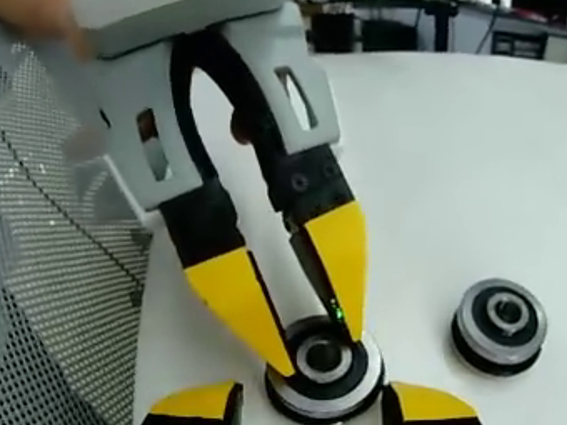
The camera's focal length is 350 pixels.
From the viewpoint of this photo, the wheel located at (x=322, y=370) is 11.3 centimeters away.
The point at (x=132, y=137) and the wheel located at (x=322, y=370) are 10.0 centimeters apart.
Along the camera's viewing axis, the point at (x=474, y=154) is 25.8 centimeters out.
The actual distance between the point at (x=225, y=285) and the point at (x=474, y=154) is close to 24.2 centimeters.
The depth of the point at (x=537, y=172) is 23.2 centimeters.
By my estimate, the point at (x=247, y=129) is 13.0 centimeters from the camera.
Of the point at (x=225, y=285) and the point at (x=424, y=205), the one farther from the camera is the point at (x=424, y=205).
